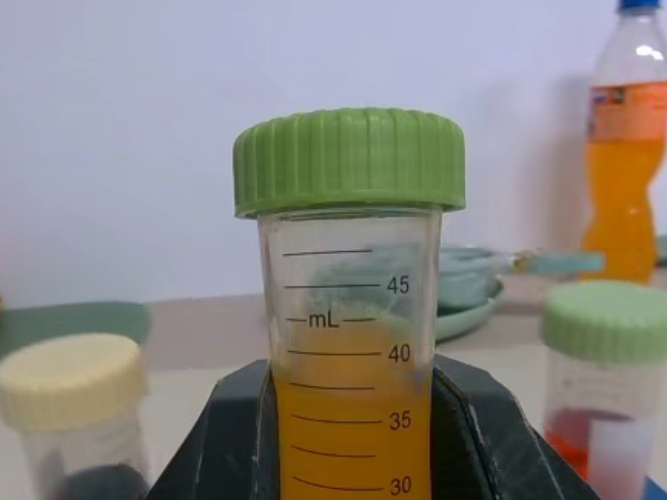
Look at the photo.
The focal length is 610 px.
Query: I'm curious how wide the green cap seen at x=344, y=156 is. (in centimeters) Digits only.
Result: 1.2
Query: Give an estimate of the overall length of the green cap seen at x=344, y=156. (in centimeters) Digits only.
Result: 3.2
